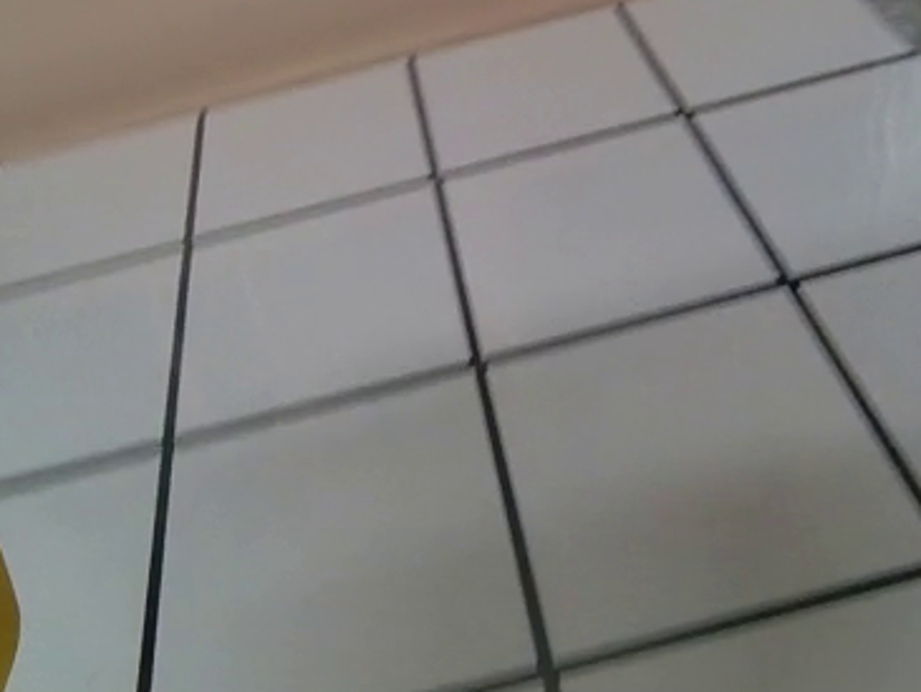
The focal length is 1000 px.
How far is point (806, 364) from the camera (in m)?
0.286
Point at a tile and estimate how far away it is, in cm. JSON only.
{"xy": [339, 572], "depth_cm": 26.4}
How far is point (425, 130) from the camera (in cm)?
41.9
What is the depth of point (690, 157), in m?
0.368
